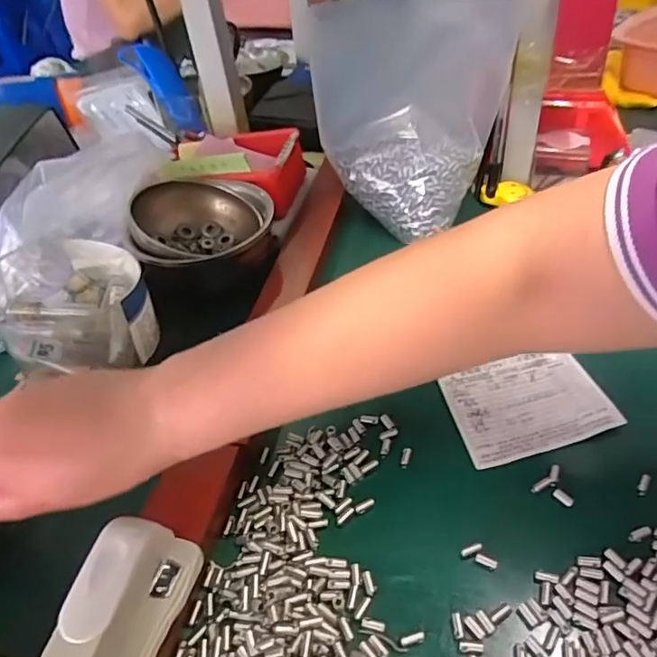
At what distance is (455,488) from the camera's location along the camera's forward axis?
34.0cm

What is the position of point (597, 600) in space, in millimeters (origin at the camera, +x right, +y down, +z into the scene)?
(148, 149, 276)

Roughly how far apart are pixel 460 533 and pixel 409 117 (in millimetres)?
369

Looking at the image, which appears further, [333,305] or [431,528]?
[431,528]

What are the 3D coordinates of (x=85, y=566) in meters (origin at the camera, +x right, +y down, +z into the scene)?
(-0.106, 0.107, 0.252)

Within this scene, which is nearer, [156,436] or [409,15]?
[156,436]

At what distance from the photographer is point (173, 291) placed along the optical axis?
1.540ft

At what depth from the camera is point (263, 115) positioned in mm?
726

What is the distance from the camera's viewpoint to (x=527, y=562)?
0.978 ft

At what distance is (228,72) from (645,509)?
574 mm

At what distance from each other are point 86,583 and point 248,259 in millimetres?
292

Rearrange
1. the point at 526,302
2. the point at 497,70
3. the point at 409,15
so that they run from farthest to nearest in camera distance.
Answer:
the point at 497,70, the point at 409,15, the point at 526,302

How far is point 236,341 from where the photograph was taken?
0.279 meters

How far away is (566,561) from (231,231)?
39.2 cm

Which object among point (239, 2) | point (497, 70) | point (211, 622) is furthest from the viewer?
point (239, 2)

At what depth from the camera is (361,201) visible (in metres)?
0.547

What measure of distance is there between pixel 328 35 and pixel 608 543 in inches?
17.76

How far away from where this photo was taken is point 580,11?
1.403 ft

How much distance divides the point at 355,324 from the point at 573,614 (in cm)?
19.5

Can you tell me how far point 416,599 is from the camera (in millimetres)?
295

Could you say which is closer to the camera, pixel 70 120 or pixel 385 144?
pixel 385 144

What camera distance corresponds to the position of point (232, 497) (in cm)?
35.5

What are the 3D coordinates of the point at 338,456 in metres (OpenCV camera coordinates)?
(0.009, 0.086, 0.359)
